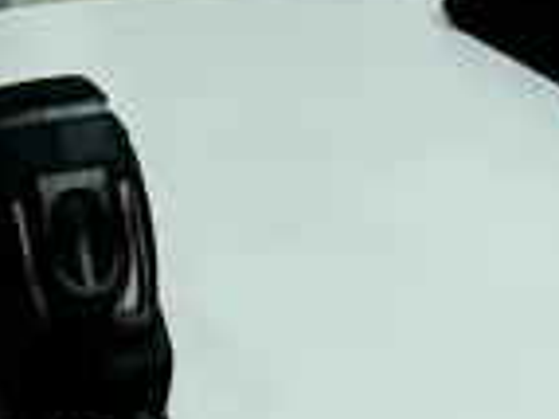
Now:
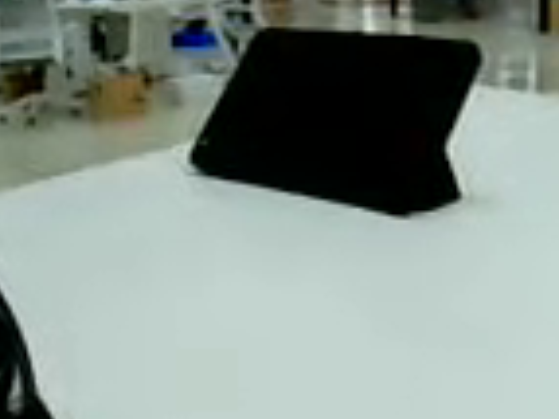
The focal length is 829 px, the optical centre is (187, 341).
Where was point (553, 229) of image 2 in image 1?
out of view
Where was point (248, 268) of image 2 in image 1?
[478, 166]
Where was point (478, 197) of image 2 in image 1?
out of view
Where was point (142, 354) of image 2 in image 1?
[322, 250]
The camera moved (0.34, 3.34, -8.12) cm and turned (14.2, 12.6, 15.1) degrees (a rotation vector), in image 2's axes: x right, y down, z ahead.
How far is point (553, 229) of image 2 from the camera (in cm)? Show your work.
In image 1: out of view, so can't triangulate
Depth: about 53.1 cm
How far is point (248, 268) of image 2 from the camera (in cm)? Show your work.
In image 1: (478, 166)
Lens distortion: too large to triangulate
Depth: about 48.4 cm
